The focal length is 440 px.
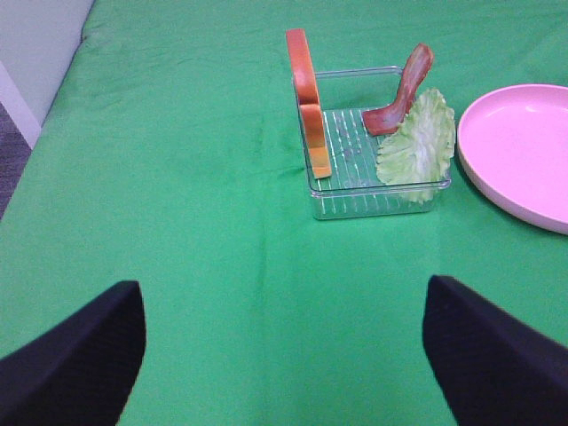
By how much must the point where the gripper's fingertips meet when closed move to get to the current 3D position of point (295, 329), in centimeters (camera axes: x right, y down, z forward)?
(1.2, 8.3, 24.9)

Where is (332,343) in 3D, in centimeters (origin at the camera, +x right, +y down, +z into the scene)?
(4.1, 12.3, 36.2)

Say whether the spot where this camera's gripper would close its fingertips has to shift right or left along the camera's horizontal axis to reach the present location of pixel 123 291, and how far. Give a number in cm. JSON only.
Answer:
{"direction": "left", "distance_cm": 3.8}

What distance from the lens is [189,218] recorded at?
17.72 inches

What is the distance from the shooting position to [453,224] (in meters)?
0.435

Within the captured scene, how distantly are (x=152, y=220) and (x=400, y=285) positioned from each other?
25.2cm

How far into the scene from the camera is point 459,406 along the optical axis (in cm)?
10.2

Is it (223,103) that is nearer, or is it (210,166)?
(210,166)

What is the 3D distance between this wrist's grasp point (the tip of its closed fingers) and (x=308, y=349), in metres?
0.258

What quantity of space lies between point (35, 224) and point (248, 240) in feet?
0.722

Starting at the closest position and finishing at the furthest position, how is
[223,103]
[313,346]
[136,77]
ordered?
[313,346] → [223,103] → [136,77]

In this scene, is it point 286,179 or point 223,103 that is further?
point 223,103

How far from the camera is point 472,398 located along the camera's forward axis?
0.315 feet

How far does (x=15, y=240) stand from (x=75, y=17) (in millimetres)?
402

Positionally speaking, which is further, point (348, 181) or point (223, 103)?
point (223, 103)

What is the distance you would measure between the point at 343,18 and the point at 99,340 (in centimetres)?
69.8

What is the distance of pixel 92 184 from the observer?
486 millimetres

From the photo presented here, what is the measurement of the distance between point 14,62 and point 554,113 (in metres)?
0.633

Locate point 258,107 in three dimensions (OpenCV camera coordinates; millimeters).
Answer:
(-30, -110, 563)

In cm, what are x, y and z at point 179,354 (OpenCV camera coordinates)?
(-8.4, 13.1, 35.9)

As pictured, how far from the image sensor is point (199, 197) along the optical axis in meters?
0.468

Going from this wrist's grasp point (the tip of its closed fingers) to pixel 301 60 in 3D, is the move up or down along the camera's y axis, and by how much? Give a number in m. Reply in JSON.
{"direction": "up", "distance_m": 0.153}

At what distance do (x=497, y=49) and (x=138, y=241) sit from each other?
0.550m

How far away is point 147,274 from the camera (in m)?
0.408

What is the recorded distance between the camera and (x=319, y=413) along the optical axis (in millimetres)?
328

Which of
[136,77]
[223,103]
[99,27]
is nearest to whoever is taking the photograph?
[223,103]

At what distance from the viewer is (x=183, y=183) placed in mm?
482
